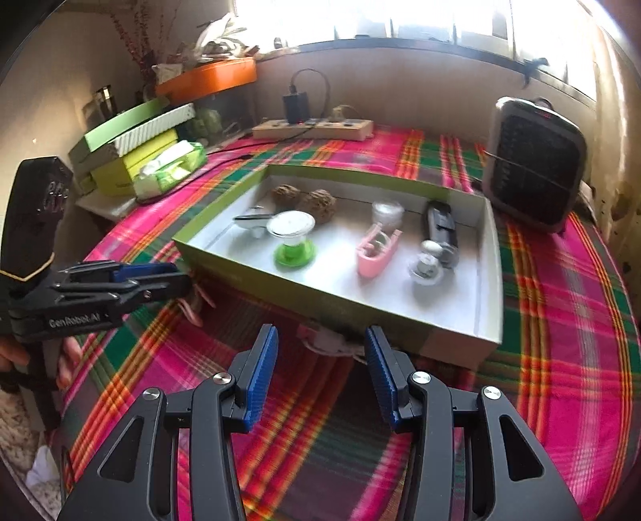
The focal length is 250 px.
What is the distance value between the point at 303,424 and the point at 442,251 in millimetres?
145

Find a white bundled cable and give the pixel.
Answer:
(324, 341)

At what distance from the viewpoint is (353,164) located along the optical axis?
31.9 cm

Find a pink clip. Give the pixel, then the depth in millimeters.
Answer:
[376,250], 178 millimeters

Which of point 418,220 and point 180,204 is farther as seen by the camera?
point 180,204

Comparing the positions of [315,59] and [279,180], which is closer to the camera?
[279,180]

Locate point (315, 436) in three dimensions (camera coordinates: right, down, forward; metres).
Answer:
(-0.001, 0.088, 0.109)

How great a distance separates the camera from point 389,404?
7.1 centimetres

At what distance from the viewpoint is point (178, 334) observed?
0.530 ft

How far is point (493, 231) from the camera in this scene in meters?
0.146

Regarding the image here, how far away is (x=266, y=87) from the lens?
530mm

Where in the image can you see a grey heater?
[537, 164]

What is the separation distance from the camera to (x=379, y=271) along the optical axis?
0.176 m

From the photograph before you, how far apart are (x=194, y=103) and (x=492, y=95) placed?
680 mm

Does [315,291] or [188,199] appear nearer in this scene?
[315,291]

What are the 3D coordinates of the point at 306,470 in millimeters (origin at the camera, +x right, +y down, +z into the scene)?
(-6, 104, 96)

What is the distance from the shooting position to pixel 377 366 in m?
0.092

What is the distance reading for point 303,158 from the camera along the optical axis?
0.351 meters

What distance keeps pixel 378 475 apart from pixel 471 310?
0.396ft

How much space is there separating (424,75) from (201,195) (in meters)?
0.502
